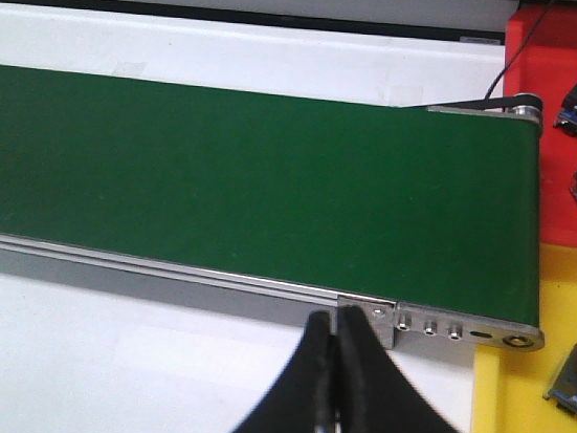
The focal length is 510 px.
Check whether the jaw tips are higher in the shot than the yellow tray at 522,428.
Yes.
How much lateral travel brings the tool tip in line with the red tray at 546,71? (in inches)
8 inches right.
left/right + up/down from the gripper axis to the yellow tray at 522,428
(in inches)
4 inches right and 6 inches down.
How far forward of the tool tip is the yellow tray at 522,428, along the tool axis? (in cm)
Roughly 15 centimeters.
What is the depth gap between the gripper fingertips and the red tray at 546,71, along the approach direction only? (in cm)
Roughly 39 centimeters.
